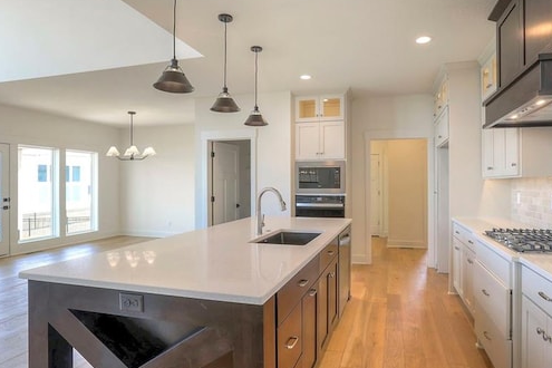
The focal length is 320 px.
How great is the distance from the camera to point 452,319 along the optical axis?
114 inches

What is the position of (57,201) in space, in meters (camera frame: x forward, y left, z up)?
(7.16, 4.50, -0.36)

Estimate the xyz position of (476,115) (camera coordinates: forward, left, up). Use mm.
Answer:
(3414, -2282, 779)

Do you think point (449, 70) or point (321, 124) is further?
point (321, 124)

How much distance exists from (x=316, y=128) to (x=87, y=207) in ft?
19.7

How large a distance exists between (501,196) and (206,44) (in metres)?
3.52

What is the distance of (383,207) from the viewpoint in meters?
7.37

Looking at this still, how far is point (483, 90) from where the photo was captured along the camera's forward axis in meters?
3.17

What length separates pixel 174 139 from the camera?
7872 mm

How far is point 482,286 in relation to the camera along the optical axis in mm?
2233

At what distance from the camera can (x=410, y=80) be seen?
4.17 metres

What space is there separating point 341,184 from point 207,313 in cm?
360

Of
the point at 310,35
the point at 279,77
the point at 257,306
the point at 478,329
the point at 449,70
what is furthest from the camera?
the point at 279,77

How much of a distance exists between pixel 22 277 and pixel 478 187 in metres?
3.96

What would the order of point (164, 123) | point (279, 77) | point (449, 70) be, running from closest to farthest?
point (449, 70), point (279, 77), point (164, 123)

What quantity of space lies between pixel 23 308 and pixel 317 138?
3963 mm

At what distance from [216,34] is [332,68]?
1.44 meters

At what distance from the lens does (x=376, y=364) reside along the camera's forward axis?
2248mm

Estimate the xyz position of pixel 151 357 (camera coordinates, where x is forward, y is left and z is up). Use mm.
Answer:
(1691, 623, -879)

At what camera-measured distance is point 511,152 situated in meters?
2.53

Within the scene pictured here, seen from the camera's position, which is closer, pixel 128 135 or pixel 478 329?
pixel 478 329

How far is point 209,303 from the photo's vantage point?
4.19 feet

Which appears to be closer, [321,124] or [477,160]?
[477,160]
